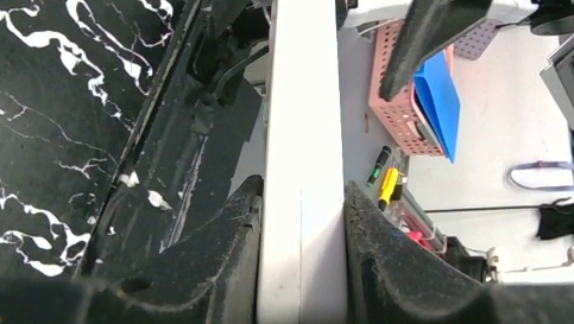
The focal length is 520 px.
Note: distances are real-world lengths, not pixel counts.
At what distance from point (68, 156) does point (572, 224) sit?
2.249 m

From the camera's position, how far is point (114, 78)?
17.32 inches

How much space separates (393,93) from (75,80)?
0.311 metres

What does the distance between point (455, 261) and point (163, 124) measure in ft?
2.584

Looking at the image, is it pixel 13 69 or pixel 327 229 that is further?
pixel 13 69

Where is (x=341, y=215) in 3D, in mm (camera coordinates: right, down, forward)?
(13, 12, 118)

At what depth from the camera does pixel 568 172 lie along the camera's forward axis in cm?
228.6

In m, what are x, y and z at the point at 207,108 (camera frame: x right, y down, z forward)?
(-0.081, -0.056, 0.533)

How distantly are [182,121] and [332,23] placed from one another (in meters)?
0.367

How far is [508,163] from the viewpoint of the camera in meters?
2.446

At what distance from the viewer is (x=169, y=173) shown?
486 mm

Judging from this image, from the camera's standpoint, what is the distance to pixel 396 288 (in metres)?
0.067

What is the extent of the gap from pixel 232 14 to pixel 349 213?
0.115 meters

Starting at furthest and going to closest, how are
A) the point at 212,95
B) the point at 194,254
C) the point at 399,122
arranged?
the point at 399,122 → the point at 212,95 → the point at 194,254

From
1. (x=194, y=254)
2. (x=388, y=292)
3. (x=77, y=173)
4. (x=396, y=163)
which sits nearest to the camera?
(x=388, y=292)

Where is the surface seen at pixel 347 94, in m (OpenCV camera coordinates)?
(0.098, -0.109, 0.813)

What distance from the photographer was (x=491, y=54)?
281.6 centimetres

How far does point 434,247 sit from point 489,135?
5.511 ft

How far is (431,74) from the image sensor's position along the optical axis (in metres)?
0.855

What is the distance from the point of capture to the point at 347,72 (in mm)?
820

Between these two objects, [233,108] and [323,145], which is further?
[233,108]

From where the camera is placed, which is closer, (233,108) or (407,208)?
(233,108)

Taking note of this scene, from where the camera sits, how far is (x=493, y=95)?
2.665 metres
